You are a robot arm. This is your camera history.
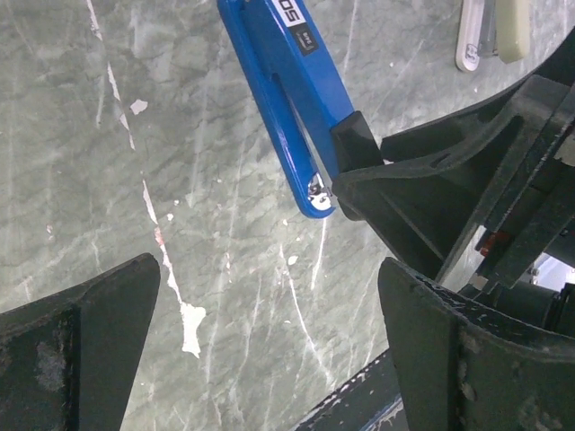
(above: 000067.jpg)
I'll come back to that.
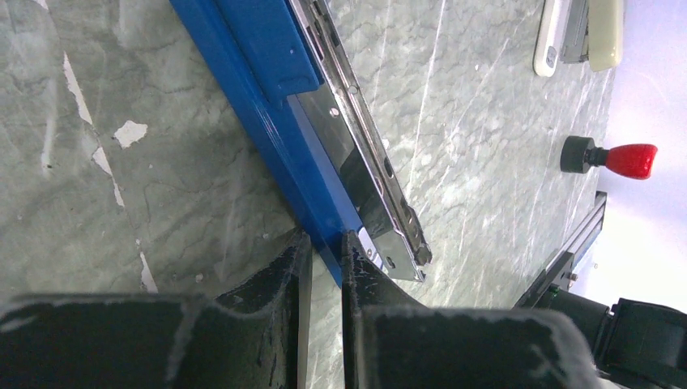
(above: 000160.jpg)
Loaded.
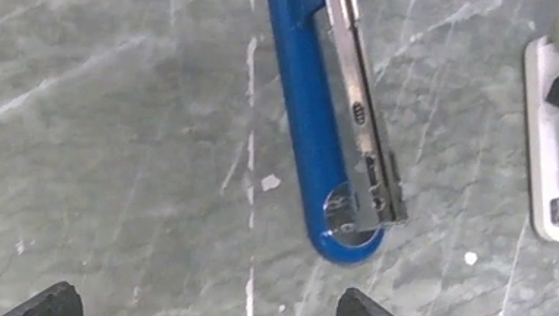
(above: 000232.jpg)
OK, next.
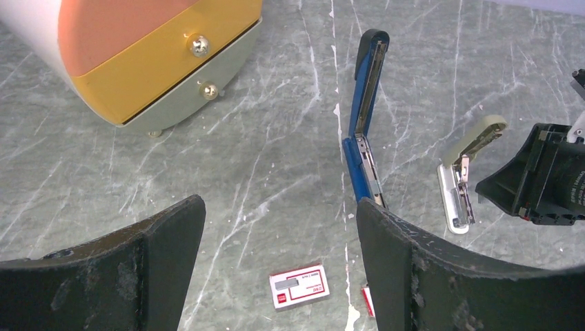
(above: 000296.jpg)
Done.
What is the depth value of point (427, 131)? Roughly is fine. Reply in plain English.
48 cm or so.
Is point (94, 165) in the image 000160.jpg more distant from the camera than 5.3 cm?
Yes
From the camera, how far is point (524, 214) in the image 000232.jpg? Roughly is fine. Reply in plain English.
Around 33 cm.
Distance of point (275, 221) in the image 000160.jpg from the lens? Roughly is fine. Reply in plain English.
Depth: 14 cm.
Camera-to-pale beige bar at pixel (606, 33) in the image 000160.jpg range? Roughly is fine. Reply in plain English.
Looks like 25 cm.
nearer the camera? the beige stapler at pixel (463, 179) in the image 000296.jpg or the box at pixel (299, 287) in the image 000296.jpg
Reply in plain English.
Looks like the box.
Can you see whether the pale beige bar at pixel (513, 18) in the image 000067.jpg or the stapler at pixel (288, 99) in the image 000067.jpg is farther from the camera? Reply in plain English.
the pale beige bar
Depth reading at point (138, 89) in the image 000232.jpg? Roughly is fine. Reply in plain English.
The depth is 26 cm.
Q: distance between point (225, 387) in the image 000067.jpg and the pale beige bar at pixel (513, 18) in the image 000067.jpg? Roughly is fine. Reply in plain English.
It's about 36 cm.
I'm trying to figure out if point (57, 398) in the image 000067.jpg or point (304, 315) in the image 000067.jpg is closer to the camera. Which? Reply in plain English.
Point (57, 398) in the image 000067.jpg is the nearer one.
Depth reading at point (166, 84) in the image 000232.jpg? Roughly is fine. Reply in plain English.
Point (166, 84) in the image 000232.jpg sits about 26 cm away.
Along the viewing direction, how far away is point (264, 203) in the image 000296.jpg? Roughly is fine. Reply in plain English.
Looks like 40 cm.
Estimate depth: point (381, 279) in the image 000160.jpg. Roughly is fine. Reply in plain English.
It's about 9 cm away.
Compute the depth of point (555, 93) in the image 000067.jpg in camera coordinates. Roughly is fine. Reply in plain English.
Approximately 12 cm.
